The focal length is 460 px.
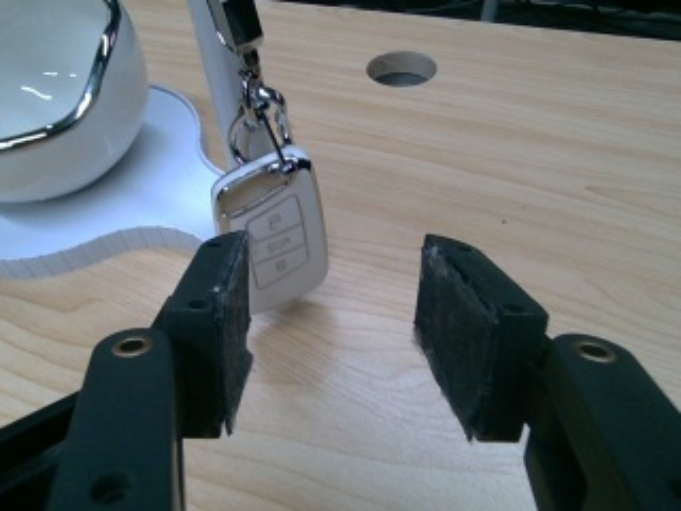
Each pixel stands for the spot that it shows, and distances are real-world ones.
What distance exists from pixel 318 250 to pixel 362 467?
0.081 m

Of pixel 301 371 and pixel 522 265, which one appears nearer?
pixel 301 371

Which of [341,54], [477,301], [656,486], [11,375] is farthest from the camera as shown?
[341,54]

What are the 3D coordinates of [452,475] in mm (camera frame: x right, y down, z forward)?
(39, 77, 166)

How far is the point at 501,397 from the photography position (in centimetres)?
8.1

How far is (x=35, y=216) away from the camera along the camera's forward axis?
9.36 inches

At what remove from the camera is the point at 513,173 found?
264mm

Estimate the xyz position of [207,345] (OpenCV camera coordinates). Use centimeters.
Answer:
(-2.2, 1.5, 7.5)

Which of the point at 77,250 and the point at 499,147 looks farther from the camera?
the point at 499,147

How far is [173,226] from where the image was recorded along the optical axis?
0.228 metres

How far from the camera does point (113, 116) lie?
21.6cm

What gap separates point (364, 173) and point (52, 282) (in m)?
0.179

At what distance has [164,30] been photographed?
0.402 metres

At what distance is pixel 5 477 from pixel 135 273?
0.594 ft

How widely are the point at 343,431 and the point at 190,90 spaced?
27.0cm

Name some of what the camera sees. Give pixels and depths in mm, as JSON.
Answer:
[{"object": "white car key fob", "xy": [271, 228], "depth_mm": 162}]

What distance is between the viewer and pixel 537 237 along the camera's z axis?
9.22 inches

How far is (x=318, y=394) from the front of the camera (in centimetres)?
18.6
